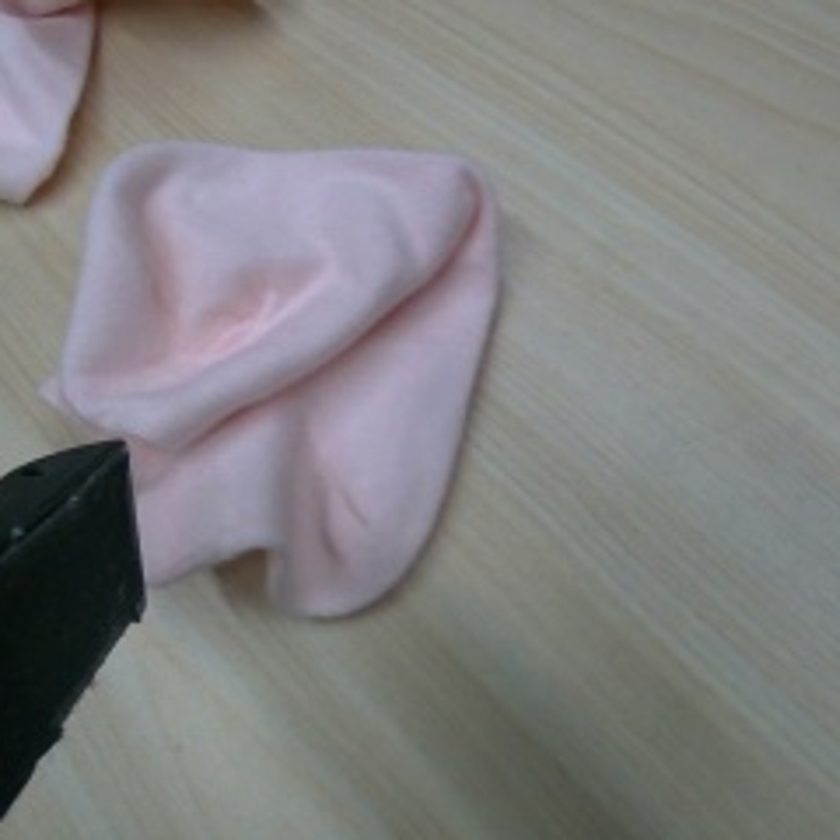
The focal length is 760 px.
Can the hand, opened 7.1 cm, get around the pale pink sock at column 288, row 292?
no

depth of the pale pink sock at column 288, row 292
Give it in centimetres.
17.6 cm

